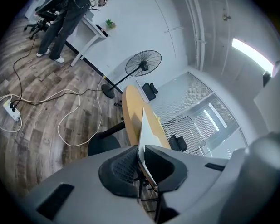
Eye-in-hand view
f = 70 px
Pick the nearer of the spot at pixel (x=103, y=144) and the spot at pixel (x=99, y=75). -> The spot at pixel (x=103, y=144).
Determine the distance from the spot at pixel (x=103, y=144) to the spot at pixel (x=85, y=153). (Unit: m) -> 0.24 metres.
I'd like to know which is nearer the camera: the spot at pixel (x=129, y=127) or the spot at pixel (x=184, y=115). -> The spot at pixel (x=129, y=127).
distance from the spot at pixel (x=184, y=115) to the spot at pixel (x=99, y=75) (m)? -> 2.29 metres.
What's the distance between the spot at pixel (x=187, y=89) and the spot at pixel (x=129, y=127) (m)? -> 2.05 metres.
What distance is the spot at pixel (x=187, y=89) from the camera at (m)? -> 1.61 metres.
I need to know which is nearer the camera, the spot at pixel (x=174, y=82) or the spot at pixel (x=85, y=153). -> The spot at pixel (x=85, y=153).
